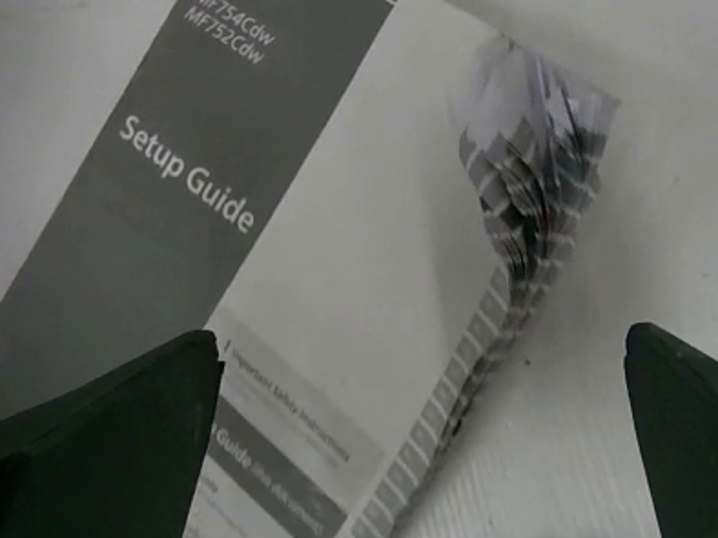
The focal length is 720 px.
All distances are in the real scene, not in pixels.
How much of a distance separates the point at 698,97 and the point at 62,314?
243 millimetres

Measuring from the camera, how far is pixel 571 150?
6.96 inches

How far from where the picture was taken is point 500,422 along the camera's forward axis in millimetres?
234

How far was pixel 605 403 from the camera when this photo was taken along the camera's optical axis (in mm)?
220

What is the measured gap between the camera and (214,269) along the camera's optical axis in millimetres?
266

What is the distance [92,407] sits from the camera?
10.5 cm

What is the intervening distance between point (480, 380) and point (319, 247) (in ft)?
0.255

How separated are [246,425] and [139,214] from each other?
0.090 m

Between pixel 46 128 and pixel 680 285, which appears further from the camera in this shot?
pixel 46 128

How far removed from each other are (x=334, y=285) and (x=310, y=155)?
1.83 inches

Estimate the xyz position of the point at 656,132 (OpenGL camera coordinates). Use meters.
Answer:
(0.093, 0.043, -0.215)

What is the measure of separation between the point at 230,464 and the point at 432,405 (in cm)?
8.0

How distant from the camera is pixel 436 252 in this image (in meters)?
0.237

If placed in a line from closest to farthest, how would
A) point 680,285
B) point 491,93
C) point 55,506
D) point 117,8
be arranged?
point 55,506, point 491,93, point 680,285, point 117,8

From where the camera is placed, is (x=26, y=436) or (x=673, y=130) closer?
(x=26, y=436)

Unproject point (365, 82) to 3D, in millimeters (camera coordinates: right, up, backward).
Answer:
(3, 63, -245)

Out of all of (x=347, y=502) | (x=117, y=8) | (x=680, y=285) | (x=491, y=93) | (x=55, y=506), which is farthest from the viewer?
(x=117, y=8)

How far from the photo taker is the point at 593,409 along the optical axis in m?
0.221

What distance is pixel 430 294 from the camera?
0.234 m

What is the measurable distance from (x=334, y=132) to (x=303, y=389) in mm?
88

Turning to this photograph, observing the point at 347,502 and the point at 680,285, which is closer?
the point at 680,285

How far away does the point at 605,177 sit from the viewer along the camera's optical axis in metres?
0.221

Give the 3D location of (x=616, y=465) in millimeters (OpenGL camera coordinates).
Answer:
(80, -62, -218)
